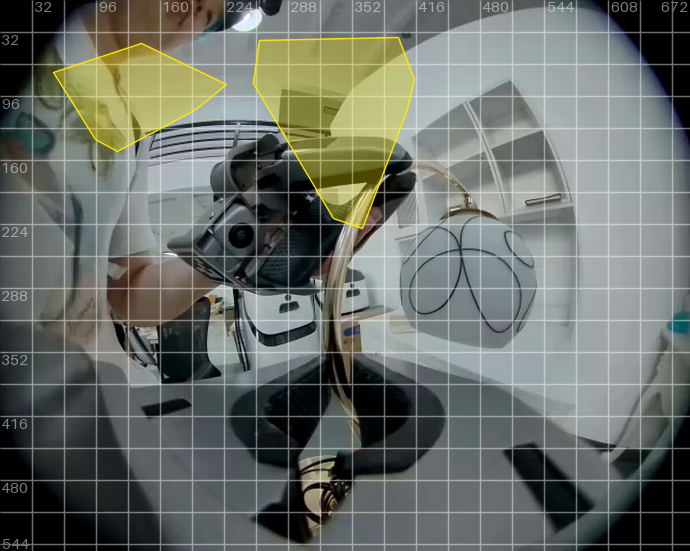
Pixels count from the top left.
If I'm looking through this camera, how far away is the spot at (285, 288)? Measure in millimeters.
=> Approximately 132 mm
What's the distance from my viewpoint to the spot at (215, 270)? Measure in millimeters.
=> Approximately 120 mm
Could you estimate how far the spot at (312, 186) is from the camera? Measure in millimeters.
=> Approximately 118 mm
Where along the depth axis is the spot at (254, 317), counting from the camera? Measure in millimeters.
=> Approximately 1116 mm
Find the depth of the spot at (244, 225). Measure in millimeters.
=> Approximately 114 mm
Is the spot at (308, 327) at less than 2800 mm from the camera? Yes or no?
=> Yes
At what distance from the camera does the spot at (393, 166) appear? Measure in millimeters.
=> Approximately 100 mm
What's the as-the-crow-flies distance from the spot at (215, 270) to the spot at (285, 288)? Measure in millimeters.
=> Approximately 64 mm
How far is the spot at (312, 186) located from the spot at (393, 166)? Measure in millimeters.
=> Approximately 61 mm
